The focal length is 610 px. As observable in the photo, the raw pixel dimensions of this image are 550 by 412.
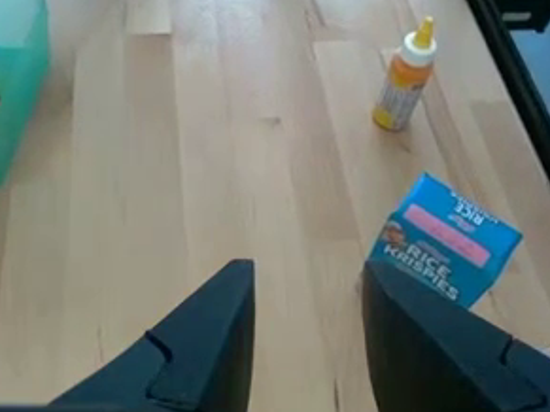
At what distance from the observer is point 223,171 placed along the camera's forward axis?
528mm

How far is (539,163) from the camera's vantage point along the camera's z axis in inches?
22.54

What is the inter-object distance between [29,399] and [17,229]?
135 mm

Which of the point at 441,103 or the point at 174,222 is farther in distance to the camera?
the point at 441,103

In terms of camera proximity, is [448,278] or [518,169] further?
[518,169]

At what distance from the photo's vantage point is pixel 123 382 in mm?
63

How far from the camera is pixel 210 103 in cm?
56.6

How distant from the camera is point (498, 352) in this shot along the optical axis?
73 mm

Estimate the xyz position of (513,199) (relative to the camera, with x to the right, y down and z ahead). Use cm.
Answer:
(21.0, -0.6, 54.8)

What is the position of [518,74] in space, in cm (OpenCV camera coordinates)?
(24.8, -13.4, 62.6)

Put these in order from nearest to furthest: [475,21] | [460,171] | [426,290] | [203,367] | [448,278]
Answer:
[203,367] → [426,290] → [448,278] → [460,171] → [475,21]

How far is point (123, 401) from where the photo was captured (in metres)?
0.059

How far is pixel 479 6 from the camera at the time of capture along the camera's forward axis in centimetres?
67.6

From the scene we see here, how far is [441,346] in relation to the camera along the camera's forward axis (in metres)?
0.073

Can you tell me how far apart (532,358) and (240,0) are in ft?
2.038

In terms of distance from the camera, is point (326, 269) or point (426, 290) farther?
point (326, 269)

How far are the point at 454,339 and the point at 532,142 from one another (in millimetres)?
566

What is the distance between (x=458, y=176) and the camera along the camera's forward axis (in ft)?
1.815

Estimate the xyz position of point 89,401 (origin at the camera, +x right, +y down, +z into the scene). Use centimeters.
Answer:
(-1.8, 1.9, 5.9)

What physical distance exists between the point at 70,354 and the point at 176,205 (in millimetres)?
143

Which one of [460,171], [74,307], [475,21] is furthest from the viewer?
[475,21]

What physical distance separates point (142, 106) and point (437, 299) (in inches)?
19.60

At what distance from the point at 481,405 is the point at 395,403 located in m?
0.029
